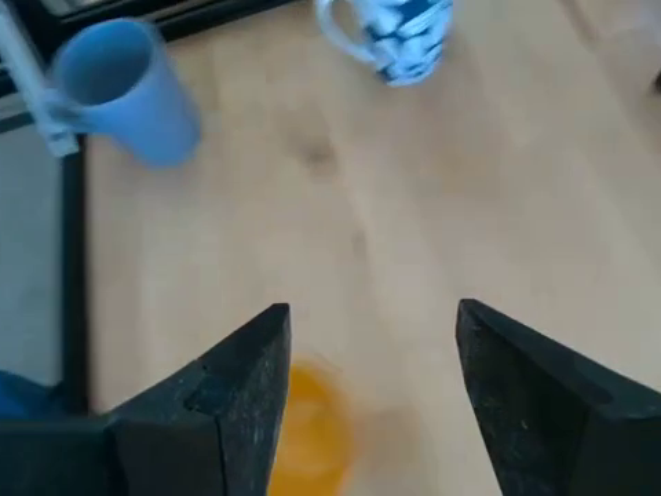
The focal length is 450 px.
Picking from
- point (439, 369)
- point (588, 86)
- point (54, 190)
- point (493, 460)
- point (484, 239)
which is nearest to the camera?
point (493, 460)

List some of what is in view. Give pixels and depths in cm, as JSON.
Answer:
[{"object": "mug", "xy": [306, 430], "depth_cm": 31.2}]

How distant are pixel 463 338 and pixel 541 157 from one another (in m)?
0.31

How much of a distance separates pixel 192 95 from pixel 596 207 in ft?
1.23

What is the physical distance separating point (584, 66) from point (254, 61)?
30.3 cm

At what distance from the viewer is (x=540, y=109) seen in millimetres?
375

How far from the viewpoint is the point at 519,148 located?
1.195 feet

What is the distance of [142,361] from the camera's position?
1.151ft

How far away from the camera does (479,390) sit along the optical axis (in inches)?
3.67

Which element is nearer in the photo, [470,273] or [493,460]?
[493,460]

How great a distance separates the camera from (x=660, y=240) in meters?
0.32

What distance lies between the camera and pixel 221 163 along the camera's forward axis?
40.8 cm

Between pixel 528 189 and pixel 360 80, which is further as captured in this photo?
pixel 360 80

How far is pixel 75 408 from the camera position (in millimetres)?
343

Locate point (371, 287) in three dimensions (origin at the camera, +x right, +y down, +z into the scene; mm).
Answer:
(31, 30, 342)

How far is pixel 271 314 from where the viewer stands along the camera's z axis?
9.7 cm

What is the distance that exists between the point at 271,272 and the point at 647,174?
300 millimetres

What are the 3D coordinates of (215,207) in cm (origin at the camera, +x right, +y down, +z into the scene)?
(-10.0, -3.5, 39.1)
